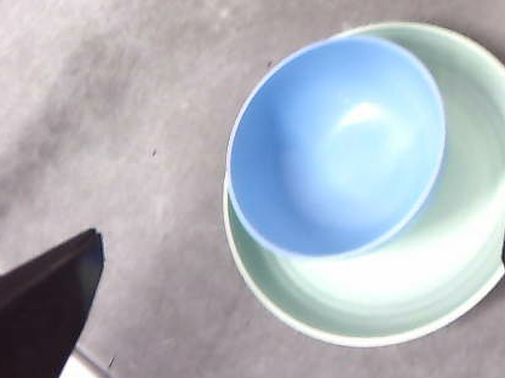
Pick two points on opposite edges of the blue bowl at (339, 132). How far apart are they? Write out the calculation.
Real span ~ 12.8 cm
Opposite edges: (336, 39), (336, 255)
Span in pixels = 255 - 39 = 216 px
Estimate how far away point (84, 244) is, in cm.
11.4
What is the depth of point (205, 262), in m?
0.387
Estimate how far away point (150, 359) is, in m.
0.376
